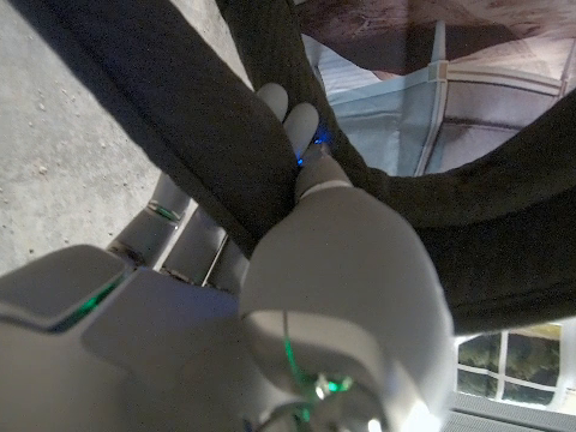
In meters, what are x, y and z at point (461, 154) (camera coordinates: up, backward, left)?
(0.094, -0.483, -0.283)

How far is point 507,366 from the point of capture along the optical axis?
63.8cm

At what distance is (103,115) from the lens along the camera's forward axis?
31.5cm

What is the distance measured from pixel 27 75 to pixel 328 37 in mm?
480

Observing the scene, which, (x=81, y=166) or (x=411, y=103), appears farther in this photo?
(x=411, y=103)

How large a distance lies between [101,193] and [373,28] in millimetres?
511

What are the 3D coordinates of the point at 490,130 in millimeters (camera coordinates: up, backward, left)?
(126, -471, -318)

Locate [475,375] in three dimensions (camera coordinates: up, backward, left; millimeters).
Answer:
(-338, -660, -423)

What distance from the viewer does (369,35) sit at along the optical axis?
19.84 inches

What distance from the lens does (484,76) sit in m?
0.449

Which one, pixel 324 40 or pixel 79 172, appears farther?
pixel 324 40

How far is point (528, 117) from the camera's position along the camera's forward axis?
47.5 centimetres

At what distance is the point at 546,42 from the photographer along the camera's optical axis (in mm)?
434

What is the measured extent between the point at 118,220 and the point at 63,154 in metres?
0.100

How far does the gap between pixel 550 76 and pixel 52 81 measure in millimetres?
668

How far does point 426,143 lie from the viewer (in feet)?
1.645

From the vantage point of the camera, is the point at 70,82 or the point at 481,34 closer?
the point at 70,82

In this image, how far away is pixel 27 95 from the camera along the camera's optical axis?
9.10 inches

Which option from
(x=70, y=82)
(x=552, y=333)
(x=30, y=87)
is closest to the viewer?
(x=30, y=87)

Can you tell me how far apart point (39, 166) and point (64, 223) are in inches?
2.37

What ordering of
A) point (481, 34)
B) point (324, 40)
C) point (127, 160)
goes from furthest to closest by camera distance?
point (324, 40) > point (481, 34) > point (127, 160)

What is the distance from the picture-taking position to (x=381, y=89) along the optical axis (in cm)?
52.7

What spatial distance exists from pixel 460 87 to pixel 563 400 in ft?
2.072
